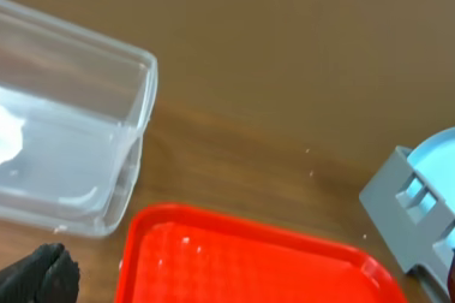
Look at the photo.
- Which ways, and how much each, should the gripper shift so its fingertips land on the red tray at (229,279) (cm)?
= 3.0 left; 20.9 down; 18.6 forward
